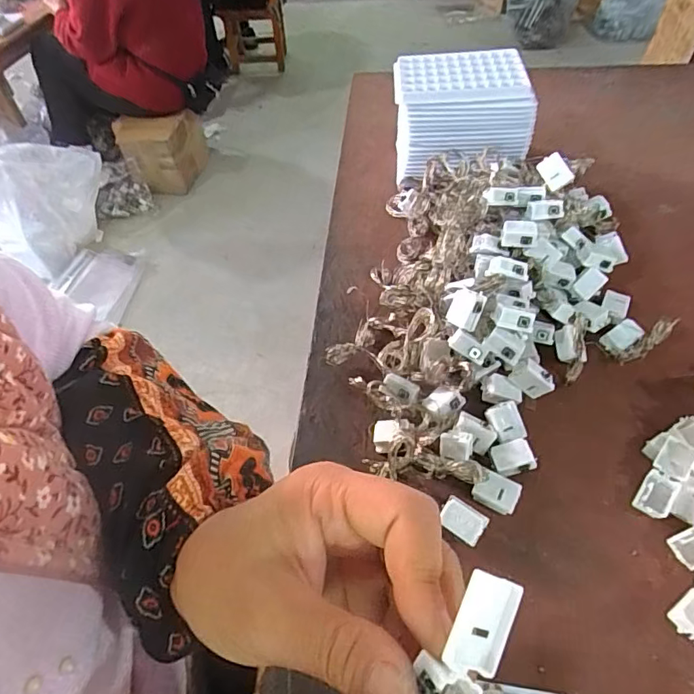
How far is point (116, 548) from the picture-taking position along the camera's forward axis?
0.233 m

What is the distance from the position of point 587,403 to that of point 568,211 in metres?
0.160

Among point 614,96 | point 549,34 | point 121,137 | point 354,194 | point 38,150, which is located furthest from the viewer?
point 549,34

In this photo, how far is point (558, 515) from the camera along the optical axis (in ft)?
1.045

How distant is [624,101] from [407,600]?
68.9cm

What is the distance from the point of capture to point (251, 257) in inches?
64.25

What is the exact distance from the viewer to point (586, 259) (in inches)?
16.16

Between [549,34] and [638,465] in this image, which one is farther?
[549,34]

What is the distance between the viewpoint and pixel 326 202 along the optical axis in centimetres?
173.0

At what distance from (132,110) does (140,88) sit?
0.268 ft

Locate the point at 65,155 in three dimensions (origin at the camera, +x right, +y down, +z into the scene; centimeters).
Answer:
(-82.2, -56.0, 144.5)

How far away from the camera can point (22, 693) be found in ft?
0.645

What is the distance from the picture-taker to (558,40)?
237.8cm

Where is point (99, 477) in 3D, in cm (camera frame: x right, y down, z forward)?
(-12.1, 6.4, 24.5)

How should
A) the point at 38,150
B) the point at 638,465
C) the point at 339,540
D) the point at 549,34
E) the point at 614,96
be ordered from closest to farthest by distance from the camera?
the point at 339,540 → the point at 638,465 → the point at 614,96 → the point at 38,150 → the point at 549,34

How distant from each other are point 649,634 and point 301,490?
9.08 inches

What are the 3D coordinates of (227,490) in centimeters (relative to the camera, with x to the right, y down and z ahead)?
(-5.3, 6.4, 22.3)

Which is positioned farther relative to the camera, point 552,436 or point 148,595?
point 552,436

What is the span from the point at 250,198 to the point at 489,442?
1.664m

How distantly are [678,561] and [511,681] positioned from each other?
12.6 cm

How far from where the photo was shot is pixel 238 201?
1808 mm

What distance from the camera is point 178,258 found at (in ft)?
5.306

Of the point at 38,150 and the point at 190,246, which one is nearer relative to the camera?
the point at 38,150
